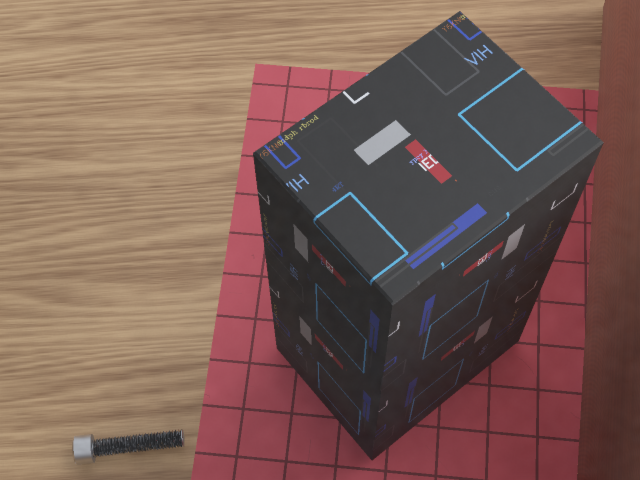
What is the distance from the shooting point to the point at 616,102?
1.639 feet

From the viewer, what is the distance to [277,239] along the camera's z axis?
379mm

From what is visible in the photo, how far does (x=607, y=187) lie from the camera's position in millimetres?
492

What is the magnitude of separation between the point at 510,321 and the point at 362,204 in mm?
143

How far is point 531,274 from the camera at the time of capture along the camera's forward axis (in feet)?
1.35

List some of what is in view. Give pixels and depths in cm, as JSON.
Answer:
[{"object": "box", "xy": [416, 226], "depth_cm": 32.8}]

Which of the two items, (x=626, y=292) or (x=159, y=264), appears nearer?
(x=626, y=292)

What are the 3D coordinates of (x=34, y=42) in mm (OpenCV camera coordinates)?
(-151, -104, 574)

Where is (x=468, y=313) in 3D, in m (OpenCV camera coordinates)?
(0.053, 0.026, 0.389)

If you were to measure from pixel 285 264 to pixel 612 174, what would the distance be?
17.5cm

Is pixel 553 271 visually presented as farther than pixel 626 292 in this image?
Yes

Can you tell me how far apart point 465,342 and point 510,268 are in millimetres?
51

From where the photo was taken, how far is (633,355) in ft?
1.29

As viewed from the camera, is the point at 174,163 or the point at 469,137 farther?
the point at 174,163

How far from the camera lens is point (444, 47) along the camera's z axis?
0.36 meters

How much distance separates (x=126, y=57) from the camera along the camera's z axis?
1.866 feet

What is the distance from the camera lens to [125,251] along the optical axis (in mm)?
518

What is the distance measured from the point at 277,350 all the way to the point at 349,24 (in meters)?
0.19
